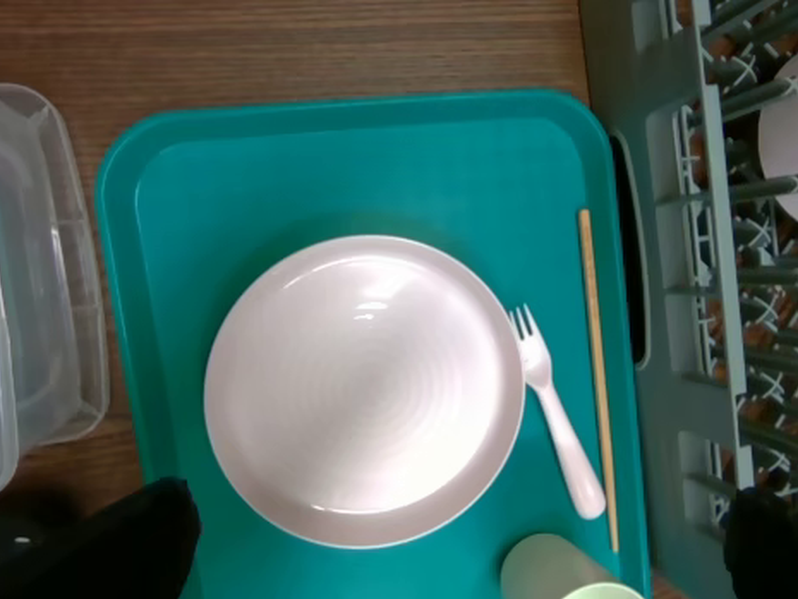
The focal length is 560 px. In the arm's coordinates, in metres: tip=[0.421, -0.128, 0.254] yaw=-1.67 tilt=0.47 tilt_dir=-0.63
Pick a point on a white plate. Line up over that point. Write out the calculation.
White plate: pixel (368, 388)
Spot straight below the gripper: (358, 343)
Offset right in the image ≈ 0.006 m
Offset up in the image ≈ -0.029 m
Image right, in the arm's axes = (cos(yaw), sin(yaw)) = (cos(-1.67), sin(-1.67)) = (-0.099, -0.995)
Image up, in the arm's axes = (-sin(yaw), cos(yaw)) = (0.995, -0.099)
Move = offset right × image right + offset up × image up = 0.006 × (-0.099, -0.995) + (-0.029) × (0.995, -0.099) = (-0.029, -0.003) m
Goal = tip + move = (0.421, -0.128) + (-0.029, -0.003) = (0.392, -0.131) m
Distance to move = √((-0.029)² + (-0.003)²) = 0.029 m
Lined up already (within 0.02 m)? 0.029 ≥ 0.02, so no
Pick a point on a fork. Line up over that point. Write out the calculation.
Fork: pixel (589, 500)
Spot straight below the gripper: (358, 343)
Offset right in the image ≈ 0.154 m
Offset up in the image ≈ -0.110 m
Image right, in the arm's axes = (cos(yaw), sin(yaw)) = (cos(-1.67), sin(-1.67)) = (-0.099, -0.995)
Image up, in the arm's axes = (-sin(yaw), cos(yaw)) = (0.995, -0.099)
Move = offset right × image right + offset up × image up = 0.154 × (-0.099, -0.995) + (-0.110) × (0.995, -0.099) = (-0.125, -0.142) m
Goal = tip + move = (0.421, -0.128) + (-0.125, -0.142) = (0.296, -0.270) m
Distance to move = √((-0.125)² + (-0.142)²) = 0.189 m
Lined up already (within 0.02 m)? 0.189 ≥ 0.02, so no
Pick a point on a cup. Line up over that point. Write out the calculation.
Cup: pixel (555, 584)
Spot straight below the gripper: (358, 343)
Offset right in the image ≈ 0.102 m
Offset up in the image ≈ -0.130 m
Image right, in the arm's axes = (cos(yaw), sin(yaw)) = (cos(-1.67), sin(-1.67)) = (-0.099, -0.995)
Image up, in the arm's axes = (-sin(yaw), cos(yaw)) = (0.995, -0.099)
Move = offset right × image right + offset up × image up = 0.102 × (-0.099, -0.995) + (-0.130) × (0.995, -0.099) = (-0.139, -0.089) m
Goal = tip + move = (0.421, -0.128) + (-0.139, -0.089) = (0.282, -0.217) m
Distance to move = √((-0.139)² + (-0.089)²) = 0.165 m
Lined up already (within 0.02 m)? 0.165 ≥ 0.02, so no
